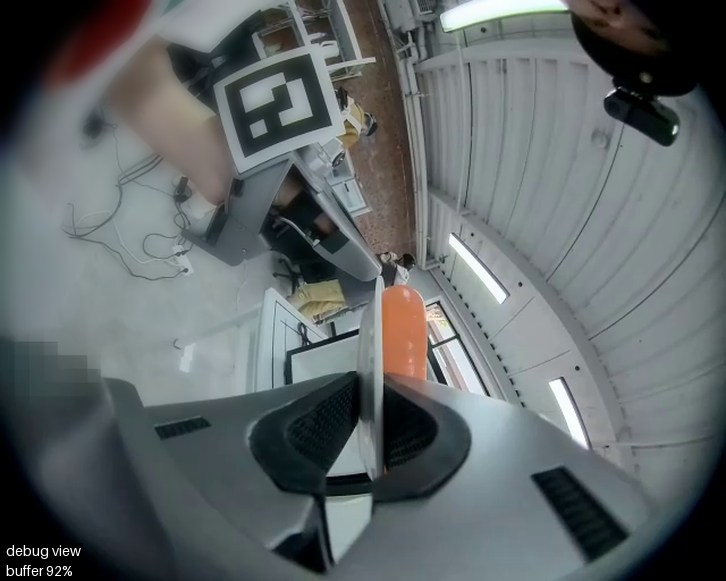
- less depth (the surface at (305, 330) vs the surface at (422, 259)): The surface at (305, 330).
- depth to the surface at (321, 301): 2.05 m.
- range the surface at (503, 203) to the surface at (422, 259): 2.22 m.
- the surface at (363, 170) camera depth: 2.39 m.
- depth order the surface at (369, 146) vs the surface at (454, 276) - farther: The surface at (454, 276).
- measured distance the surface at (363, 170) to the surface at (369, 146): 0.38 m.
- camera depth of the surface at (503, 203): 1.49 m.
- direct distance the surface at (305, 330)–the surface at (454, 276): 3.38 m.
